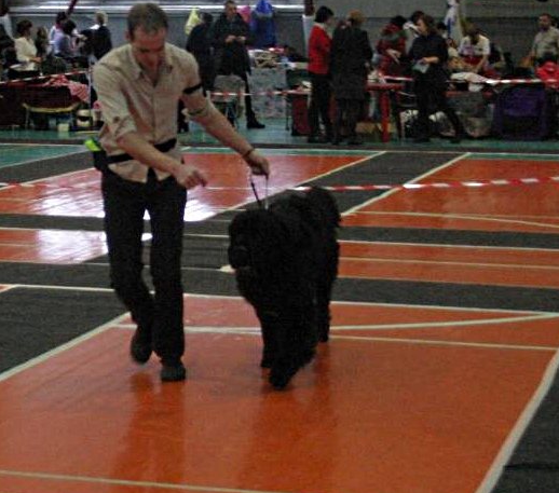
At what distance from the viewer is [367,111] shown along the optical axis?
1850 centimetres

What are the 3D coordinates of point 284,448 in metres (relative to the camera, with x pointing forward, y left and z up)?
(5.07, -0.02, -0.76)

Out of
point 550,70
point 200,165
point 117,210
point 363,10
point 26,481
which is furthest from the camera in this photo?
point 363,10

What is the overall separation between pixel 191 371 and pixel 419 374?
1060mm

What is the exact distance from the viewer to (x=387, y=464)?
4863 millimetres

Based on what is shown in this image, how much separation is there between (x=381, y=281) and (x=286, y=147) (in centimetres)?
900

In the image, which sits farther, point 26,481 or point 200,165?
point 200,165

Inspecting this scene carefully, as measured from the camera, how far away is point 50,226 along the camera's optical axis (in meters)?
10.8

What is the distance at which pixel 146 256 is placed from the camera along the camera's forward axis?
9.17 metres

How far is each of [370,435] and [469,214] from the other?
244 inches

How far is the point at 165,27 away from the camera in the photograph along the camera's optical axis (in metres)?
5.67

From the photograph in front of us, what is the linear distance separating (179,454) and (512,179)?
30.3 ft

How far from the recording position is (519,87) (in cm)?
1772

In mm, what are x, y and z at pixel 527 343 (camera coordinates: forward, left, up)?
(6666, -1232, -483)

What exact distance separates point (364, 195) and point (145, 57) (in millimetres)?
6856

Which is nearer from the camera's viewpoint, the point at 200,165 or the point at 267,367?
the point at 267,367

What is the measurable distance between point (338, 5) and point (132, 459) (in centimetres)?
2016

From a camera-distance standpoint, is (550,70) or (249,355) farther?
(550,70)

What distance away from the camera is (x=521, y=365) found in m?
6.24

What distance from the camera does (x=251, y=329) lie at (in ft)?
23.2

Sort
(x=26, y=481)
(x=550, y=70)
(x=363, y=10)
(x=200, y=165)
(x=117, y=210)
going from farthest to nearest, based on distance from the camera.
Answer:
(x=363, y=10), (x=550, y=70), (x=200, y=165), (x=117, y=210), (x=26, y=481)

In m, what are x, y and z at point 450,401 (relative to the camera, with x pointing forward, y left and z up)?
(5.67, -0.72, -0.66)

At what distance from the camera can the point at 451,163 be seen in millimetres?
15191
